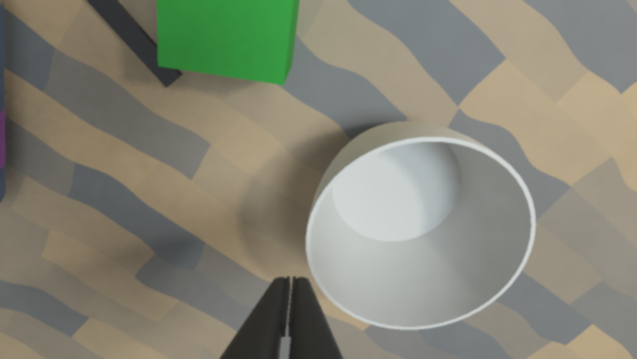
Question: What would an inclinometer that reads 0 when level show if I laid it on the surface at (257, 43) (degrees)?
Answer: 0°

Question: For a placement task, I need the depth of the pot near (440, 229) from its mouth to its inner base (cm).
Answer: 5.9 centimetres

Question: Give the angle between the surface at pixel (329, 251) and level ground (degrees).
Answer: 79°

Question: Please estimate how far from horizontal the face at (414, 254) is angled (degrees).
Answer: 73°

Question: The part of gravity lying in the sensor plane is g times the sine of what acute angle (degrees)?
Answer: 25°

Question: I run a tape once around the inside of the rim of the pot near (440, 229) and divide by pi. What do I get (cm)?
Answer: 9.8 centimetres

